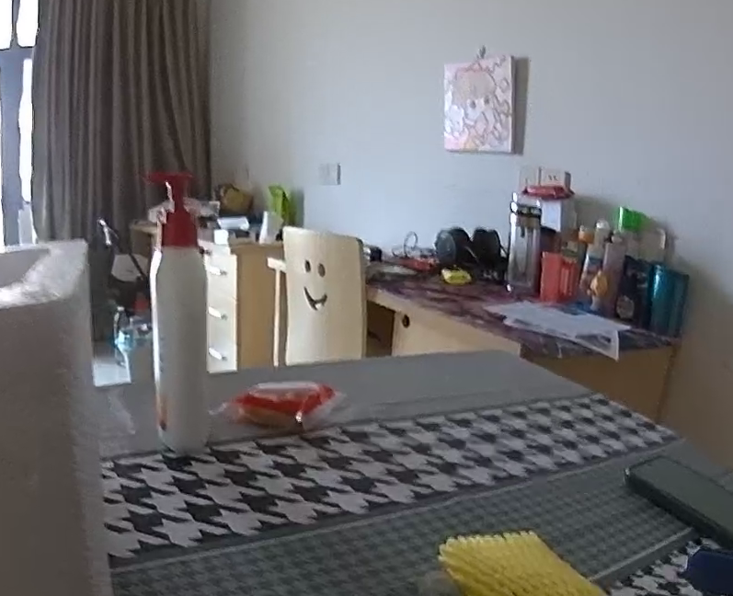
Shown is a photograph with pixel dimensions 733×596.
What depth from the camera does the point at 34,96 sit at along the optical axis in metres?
3.06

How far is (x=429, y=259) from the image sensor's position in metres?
1.55

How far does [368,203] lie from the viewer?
2.20m

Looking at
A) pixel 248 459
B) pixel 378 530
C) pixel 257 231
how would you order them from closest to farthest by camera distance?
1. pixel 378 530
2. pixel 248 459
3. pixel 257 231

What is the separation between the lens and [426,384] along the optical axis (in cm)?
58.3

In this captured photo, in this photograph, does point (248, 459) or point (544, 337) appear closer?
point (248, 459)

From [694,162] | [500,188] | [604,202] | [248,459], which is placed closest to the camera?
[248,459]

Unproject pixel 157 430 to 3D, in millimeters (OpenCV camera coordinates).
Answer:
(-162, 100, 410)

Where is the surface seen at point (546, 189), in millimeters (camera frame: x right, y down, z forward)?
(461, -294, 1392)

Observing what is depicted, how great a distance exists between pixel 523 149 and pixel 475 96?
254 millimetres

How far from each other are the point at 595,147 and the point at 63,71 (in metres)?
3.23

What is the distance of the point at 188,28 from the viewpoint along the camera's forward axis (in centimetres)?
353.0

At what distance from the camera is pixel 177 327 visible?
365 mm

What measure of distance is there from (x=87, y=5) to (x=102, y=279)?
6.402 feet

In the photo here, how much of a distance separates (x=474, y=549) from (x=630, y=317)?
108.4 centimetres

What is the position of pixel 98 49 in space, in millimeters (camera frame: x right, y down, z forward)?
(-1617, -1776, 3238)

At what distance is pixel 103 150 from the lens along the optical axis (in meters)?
3.36

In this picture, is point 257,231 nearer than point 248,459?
No

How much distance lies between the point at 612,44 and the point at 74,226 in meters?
3.22

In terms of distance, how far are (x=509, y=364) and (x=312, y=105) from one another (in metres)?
2.11

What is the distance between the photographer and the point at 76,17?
3109mm

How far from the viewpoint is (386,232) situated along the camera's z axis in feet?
6.96

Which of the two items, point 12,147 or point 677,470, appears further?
point 12,147
